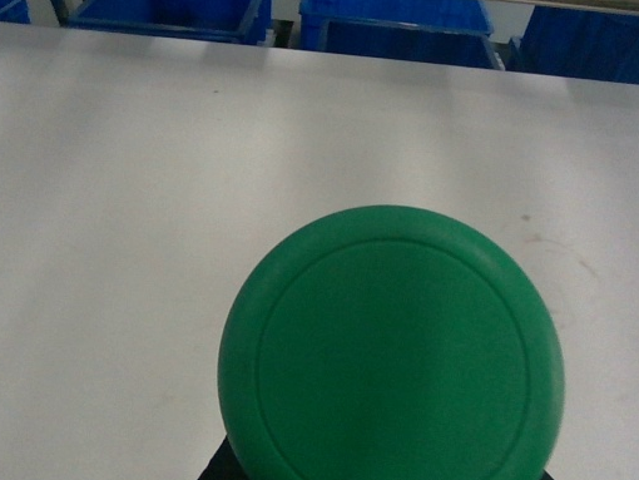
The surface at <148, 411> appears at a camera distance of 250mm.
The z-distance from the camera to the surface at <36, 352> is 266mm.
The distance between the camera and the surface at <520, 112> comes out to 424mm.
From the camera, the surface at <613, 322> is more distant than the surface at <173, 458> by 70mm.
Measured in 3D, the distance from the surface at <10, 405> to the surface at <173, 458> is 90mm.
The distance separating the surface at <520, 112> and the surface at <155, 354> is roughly 345mm.
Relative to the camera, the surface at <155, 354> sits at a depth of 270mm.
